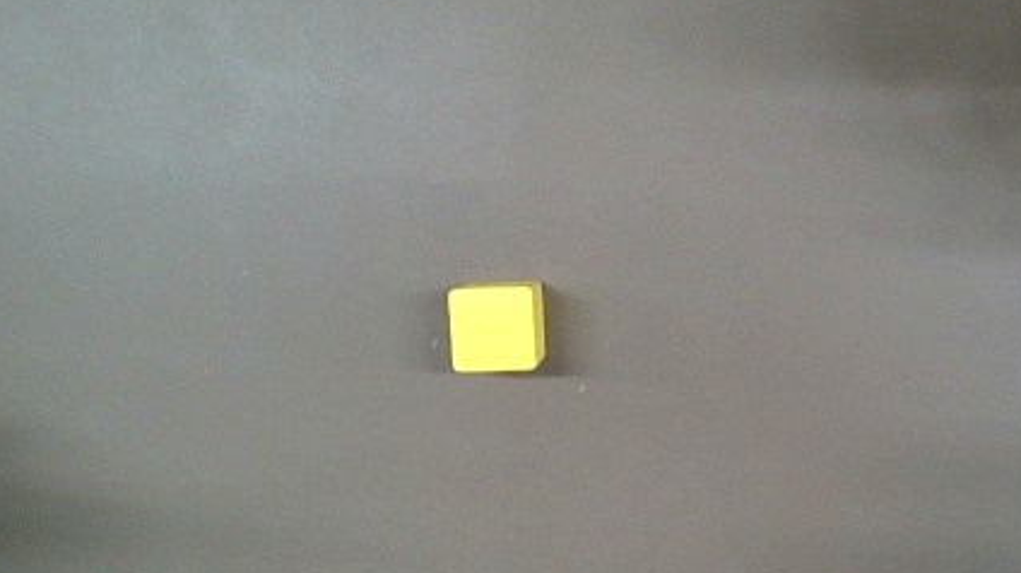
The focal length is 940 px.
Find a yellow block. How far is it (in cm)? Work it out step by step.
Location: (497, 328)
Edge pixels: (447, 330), (546, 326)
Apparent size = √((546 − 447)² + (330 − 326)²) = 99 px
True size ≈ 5.8 cm
Distance = focal length × true size / apparent size = 940 × 5.8 / 99 = 55.1 cm
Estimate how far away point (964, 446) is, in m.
0.597
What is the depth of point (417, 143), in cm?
58.5
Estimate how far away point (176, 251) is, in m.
0.597
